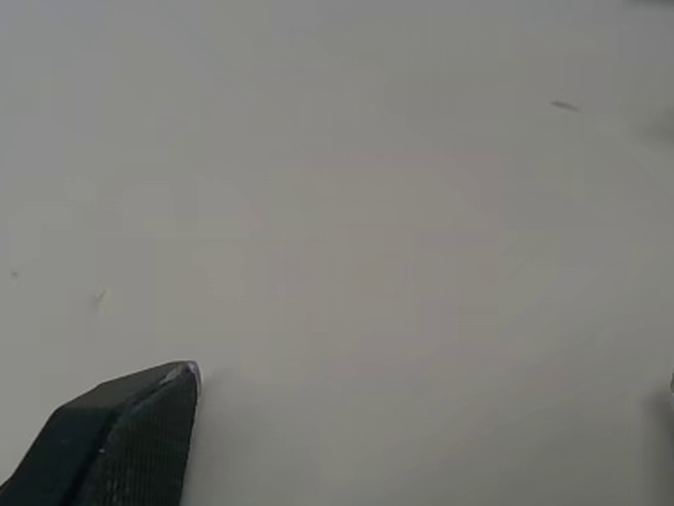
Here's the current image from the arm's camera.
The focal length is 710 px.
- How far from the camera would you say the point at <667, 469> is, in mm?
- Around 99 mm.
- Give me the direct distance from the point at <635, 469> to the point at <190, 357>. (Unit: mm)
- Straight line: 71 mm.
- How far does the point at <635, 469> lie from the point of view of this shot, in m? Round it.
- Somewhere near 0.10 m.
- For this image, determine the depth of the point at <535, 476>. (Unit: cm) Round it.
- The camera is 10 cm from the point at <535, 476>.
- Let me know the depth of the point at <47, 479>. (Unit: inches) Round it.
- The point at <47, 479> sits about 3 in away.
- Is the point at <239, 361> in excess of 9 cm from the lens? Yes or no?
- Yes
